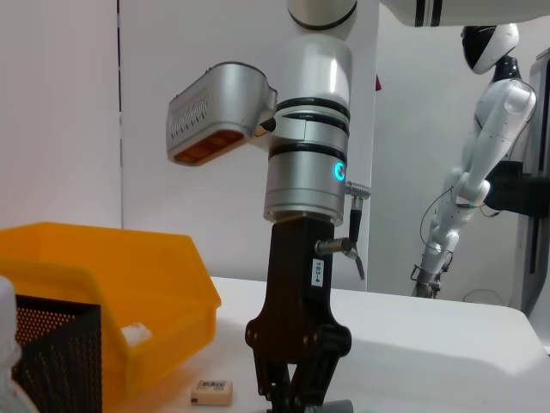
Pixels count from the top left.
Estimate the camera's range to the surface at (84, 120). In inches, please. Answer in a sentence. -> In this image, the depth of the surface at (84, 120) is roughly 29.7 in.
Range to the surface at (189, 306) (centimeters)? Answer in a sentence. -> The range from the camera to the surface at (189, 306) is 49.7 cm.
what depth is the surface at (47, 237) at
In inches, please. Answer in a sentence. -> Looking through the camera, the surface at (47, 237) is about 21.9 in away.
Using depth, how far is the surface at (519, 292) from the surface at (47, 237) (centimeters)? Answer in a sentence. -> The direct distance between the surface at (519, 292) and the surface at (47, 237) works out to 186.5 cm.
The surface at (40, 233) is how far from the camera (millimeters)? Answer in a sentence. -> The range from the camera to the surface at (40, 233) is 558 mm.
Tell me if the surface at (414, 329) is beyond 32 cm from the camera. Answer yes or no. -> yes
